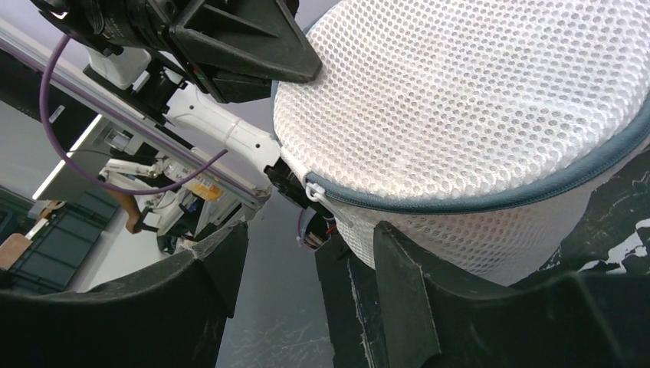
1. is the surface at (283, 122) further away than 7 centimeters from cam
yes
2. I need to know: is the surface at (64, 226) over 100 centimeters from the camera?
yes
3. Would the surface at (536, 34) be more than 19 centimeters from the camera in this shot?
no
4. Which is more close to camera, the surface at (96, 269) or the surface at (219, 133)?
the surface at (219, 133)
5. Please estimate how far the surface at (444, 241) lies from the surface at (536, 34). Round it.
9 centimeters
6. Please tell me the depth of the surface at (444, 241) as seen from the camera. Round it.
13 centimeters
7. the surface at (364, 118) further than 8 centimeters from cam
yes
